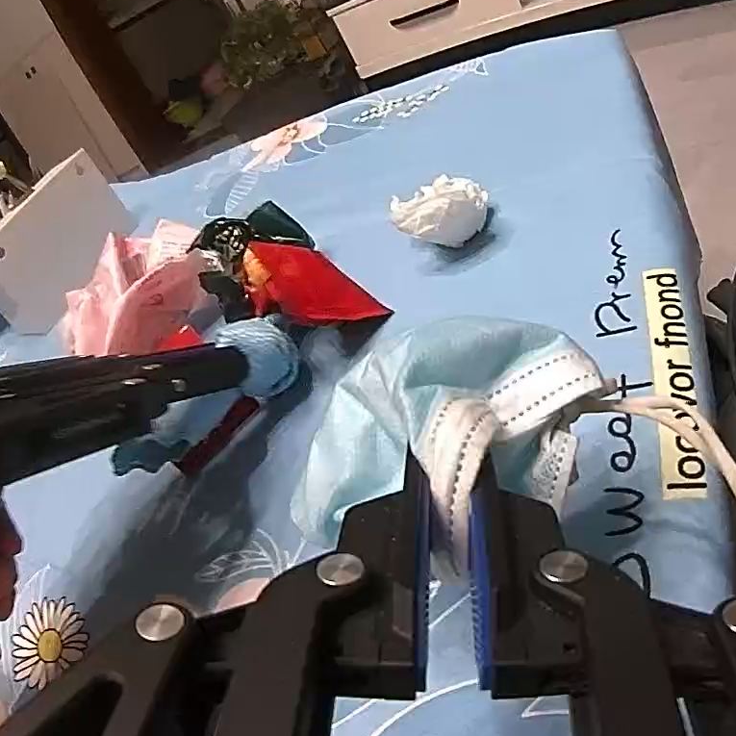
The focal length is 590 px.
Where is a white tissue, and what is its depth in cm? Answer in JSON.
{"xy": [447, 209], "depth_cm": 29.0}
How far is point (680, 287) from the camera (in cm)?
23.5
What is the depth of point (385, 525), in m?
0.090
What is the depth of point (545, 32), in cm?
175.3
